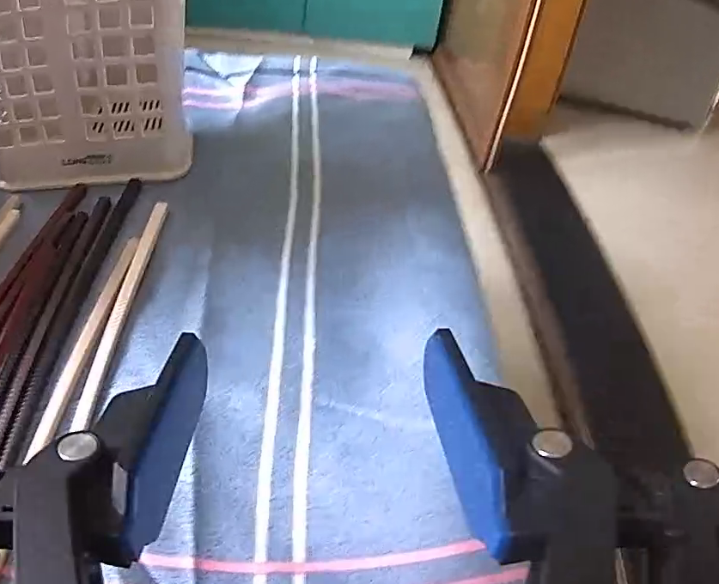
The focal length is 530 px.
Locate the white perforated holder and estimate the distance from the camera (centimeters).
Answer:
(75, 56), 24.0 centimeters

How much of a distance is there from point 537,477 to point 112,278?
0.234 metres

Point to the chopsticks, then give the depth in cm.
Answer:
(39,305), 23.1 cm

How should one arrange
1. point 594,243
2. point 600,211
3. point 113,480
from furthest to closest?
point 600,211
point 594,243
point 113,480

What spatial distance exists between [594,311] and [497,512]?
0.965 meters

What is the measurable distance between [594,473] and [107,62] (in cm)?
29.2

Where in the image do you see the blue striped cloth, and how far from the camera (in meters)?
(368, 254), 0.282 meters

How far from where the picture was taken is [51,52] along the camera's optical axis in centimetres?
23.4

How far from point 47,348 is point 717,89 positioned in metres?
2.099

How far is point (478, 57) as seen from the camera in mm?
1226

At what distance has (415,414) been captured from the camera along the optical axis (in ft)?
0.712

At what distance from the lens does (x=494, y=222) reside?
109.2 centimetres

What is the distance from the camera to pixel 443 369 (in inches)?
4.53

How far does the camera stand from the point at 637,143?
1545mm

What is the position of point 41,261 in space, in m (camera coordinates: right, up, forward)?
(-0.170, 0.011, 0.248)

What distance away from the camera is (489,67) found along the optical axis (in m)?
1.157

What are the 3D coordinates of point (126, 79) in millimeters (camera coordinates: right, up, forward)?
(-131, 117, 260)

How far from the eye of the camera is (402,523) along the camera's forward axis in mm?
186

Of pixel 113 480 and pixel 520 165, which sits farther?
pixel 520 165

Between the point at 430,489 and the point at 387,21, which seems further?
the point at 387,21
